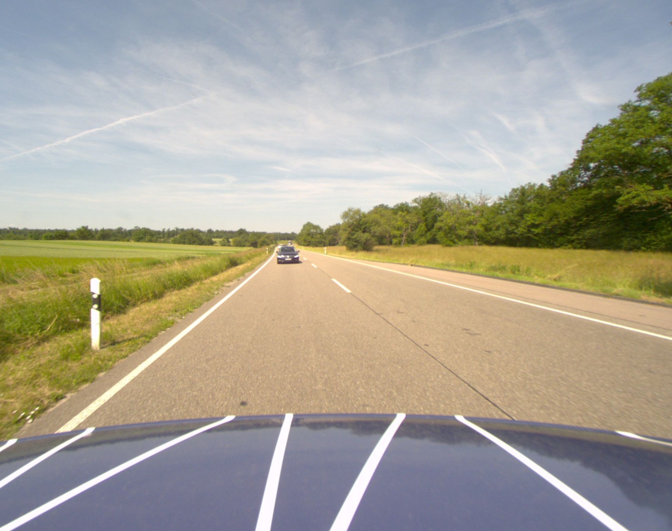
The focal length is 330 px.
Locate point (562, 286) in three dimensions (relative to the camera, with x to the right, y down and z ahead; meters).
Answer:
(7.43, 0.67, 12.41)

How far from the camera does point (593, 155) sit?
4961 cm

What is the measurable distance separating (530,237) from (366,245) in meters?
33.3

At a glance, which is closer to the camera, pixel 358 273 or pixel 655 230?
pixel 358 273

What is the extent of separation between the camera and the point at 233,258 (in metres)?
24.9

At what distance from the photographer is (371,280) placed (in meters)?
14.8

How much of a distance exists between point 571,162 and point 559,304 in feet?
226

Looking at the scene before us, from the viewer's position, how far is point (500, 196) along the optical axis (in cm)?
8239

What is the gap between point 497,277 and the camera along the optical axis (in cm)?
1545

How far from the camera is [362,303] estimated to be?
9169 millimetres

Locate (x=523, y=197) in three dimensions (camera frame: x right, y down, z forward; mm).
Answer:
(35612, -13446, 70046)

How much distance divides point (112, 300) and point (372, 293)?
7450 mm

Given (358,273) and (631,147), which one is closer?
(358,273)

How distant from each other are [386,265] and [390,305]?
16222 mm

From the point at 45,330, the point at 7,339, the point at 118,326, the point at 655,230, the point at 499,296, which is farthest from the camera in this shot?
the point at 655,230

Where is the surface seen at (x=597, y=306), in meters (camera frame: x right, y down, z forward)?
(6.52, 1.02, 9.57)

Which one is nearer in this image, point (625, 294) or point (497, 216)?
point (625, 294)

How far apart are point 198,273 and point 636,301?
49.3ft

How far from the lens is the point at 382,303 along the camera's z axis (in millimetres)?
9200

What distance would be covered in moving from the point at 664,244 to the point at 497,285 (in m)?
49.7

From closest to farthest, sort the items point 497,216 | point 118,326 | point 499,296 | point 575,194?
point 118,326, point 499,296, point 575,194, point 497,216

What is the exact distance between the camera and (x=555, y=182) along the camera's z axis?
64.1m

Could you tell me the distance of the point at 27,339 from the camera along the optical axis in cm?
499
